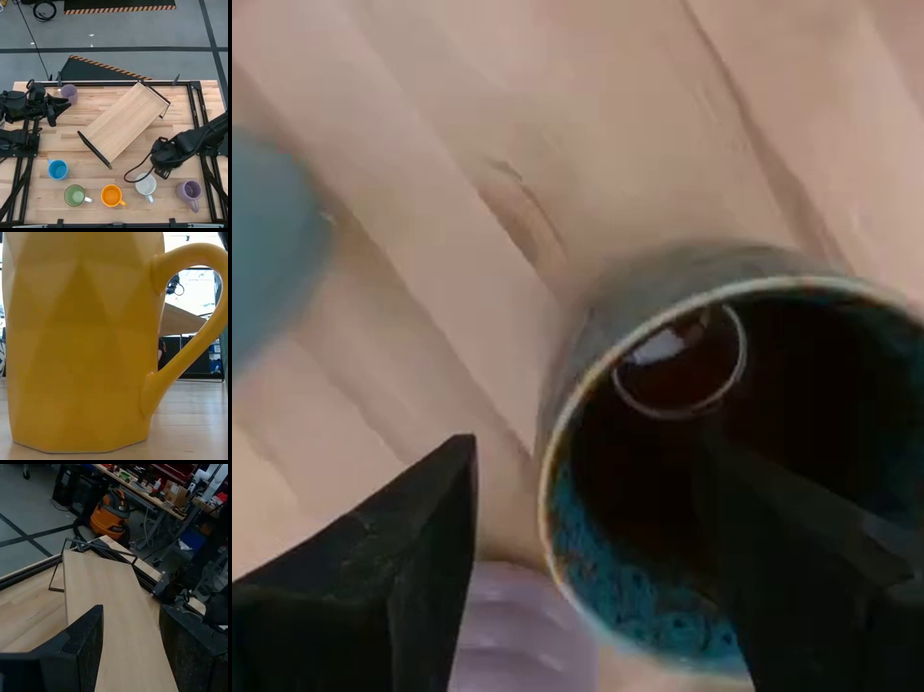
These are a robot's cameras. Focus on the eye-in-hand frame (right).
Which way to the dark mug at [846, 402] from the tool tip, left or right?
=> right
Determine if the end effector, advanced 32 mm along its pointing direction, would still be short of the dark mug at [846, 402].
=> yes
